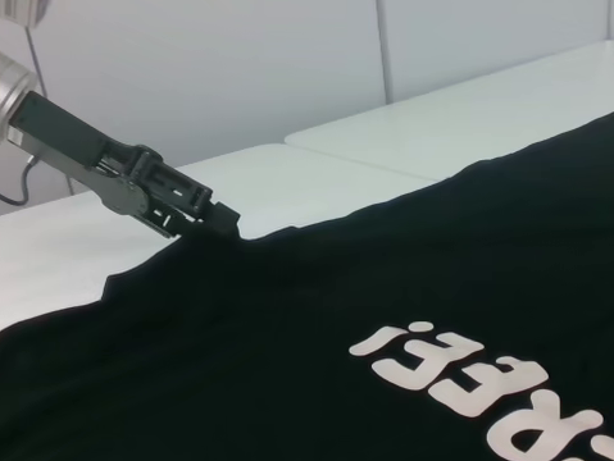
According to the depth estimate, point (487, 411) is 34.2 centimeters from the camera.
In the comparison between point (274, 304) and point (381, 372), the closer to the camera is point (381, 372).
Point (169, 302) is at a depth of 49.7 centimeters.
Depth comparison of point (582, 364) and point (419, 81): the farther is point (419, 81).
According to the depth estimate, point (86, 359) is 45.0 centimeters from the camera.
